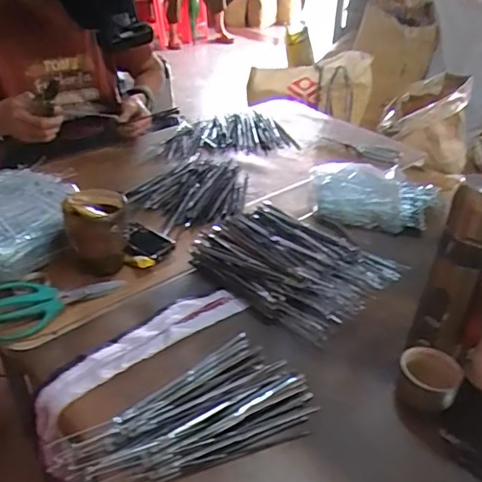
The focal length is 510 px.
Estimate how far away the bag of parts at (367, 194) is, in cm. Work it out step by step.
Edges: (311, 180), (437, 204)
True size ≈ 22.7 cm
Apparent size = sqrt((437 - 311)^2 + (204 - 180)^2) = 128 px
Distance = focal length * true size / apparent size = 510 * 22.7 / 128 = 90.4 cm
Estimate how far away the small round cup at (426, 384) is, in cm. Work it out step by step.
Edges: (431, 347), (431, 413)
True size ≈ 7.2 cm
Apparent size = 413 - 347 = 66 px
Distance = focal length * true size / apparent size = 510 * 7.2 / 66 = 55.6 cm
